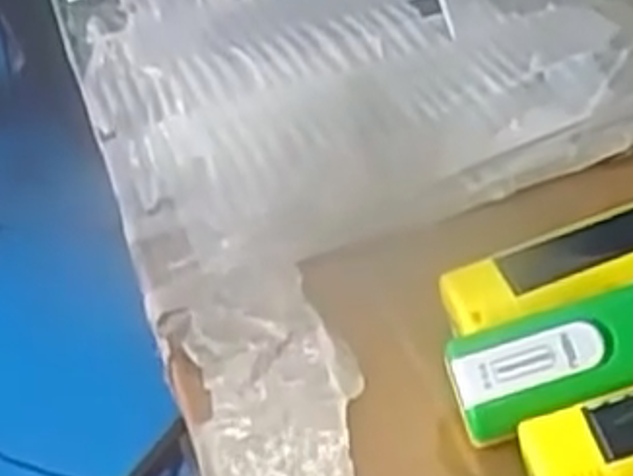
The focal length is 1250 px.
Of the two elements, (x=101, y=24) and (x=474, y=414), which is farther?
(x=101, y=24)

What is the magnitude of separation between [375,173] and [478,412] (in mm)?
208

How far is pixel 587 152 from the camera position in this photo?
24.39 inches

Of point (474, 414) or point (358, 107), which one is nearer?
point (474, 414)

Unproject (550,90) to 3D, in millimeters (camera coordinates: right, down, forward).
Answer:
(128, -81, 673)

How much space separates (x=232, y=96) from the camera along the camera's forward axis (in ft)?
2.385

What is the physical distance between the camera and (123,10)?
0.792 meters

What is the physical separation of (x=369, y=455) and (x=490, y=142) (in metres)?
0.199

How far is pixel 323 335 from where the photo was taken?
549 mm

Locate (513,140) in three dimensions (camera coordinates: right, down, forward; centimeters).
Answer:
(10.1, -5.0, 63.4)

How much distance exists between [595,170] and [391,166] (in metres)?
0.107

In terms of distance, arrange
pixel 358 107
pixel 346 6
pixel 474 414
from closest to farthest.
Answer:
1. pixel 474 414
2. pixel 358 107
3. pixel 346 6

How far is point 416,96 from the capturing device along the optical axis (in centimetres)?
68.2

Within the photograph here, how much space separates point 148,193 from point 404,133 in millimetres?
138

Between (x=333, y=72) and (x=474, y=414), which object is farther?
(x=333, y=72)

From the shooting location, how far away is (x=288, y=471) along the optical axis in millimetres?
502

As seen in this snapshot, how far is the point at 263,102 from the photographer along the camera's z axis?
28.55 inches

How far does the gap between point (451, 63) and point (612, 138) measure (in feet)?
0.380

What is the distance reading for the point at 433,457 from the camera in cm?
49.1

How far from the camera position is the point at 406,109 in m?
0.682

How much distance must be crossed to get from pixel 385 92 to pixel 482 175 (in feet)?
0.367

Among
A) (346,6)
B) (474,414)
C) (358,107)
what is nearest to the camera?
(474,414)

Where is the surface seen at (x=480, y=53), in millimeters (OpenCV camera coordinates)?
(92, -104, 694)
